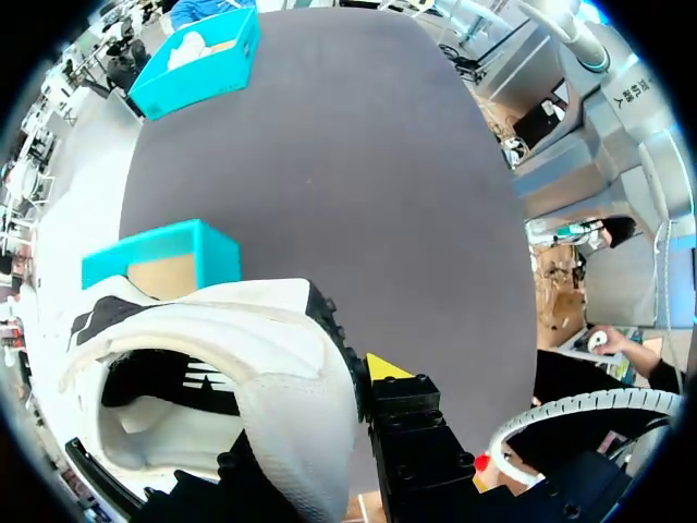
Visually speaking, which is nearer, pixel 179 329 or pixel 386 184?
pixel 179 329

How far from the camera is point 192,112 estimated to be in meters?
0.378

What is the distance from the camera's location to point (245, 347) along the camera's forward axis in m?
0.067

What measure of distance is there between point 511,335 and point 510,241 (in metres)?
0.216

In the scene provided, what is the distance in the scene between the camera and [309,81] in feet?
1.382

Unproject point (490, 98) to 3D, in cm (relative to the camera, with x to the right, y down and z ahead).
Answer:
(135.4, -158.2, 140.8)

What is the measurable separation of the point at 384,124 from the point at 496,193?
0.303 meters

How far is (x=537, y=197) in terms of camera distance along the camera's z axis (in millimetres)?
607

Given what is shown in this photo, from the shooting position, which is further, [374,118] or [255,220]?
[374,118]

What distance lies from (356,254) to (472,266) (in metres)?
0.237

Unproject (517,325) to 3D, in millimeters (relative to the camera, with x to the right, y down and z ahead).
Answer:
(399, 136, 417)

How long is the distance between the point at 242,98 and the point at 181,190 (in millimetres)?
261

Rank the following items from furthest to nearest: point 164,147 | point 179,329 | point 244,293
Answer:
point 164,147 → point 244,293 → point 179,329

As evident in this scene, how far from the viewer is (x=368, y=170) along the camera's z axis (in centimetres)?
40.8

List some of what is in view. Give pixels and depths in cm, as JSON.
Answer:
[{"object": "shoebox", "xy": [164, 254], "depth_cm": 31.2}, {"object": "shoe", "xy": [219, 349], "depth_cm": 6.3}]

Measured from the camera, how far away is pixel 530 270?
17.18 inches

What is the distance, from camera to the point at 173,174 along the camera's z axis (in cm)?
36.1

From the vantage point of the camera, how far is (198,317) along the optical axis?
7.1 cm
